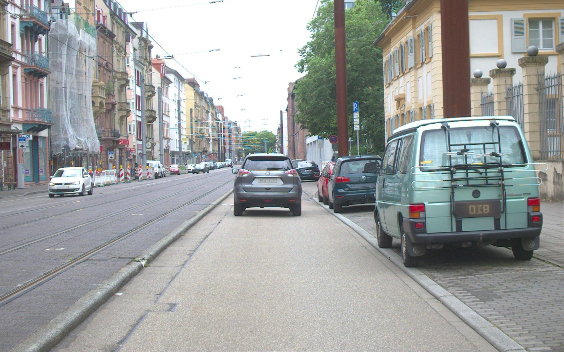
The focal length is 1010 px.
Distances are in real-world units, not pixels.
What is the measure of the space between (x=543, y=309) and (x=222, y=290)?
3737 millimetres

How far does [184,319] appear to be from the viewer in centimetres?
963

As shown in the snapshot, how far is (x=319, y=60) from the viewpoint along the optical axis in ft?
204

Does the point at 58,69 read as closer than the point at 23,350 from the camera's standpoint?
No

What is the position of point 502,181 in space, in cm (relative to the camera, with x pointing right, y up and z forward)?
(287, -12, 1296)

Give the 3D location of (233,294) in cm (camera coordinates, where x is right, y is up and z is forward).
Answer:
(-53, -137, 1144)

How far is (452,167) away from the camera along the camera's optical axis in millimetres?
13162

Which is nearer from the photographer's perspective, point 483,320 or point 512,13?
point 483,320

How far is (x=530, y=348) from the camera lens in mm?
8199

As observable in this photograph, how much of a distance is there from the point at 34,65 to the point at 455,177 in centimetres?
5980

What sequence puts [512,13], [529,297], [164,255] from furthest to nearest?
[512,13], [164,255], [529,297]

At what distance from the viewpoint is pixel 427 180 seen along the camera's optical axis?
1302 cm

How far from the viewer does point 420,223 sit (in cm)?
1302

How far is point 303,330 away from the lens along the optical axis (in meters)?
9.09

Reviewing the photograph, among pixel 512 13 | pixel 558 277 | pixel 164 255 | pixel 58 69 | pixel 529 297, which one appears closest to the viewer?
pixel 529 297

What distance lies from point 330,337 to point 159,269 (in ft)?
18.7

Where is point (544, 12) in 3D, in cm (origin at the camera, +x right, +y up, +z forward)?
(1031, 622, 3925)

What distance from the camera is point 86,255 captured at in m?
15.1

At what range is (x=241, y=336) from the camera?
8.68 metres

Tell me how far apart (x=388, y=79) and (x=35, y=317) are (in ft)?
176

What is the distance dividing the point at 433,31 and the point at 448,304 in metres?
32.2

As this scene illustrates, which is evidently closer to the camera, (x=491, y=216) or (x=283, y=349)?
(x=283, y=349)

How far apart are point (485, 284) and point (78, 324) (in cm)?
534
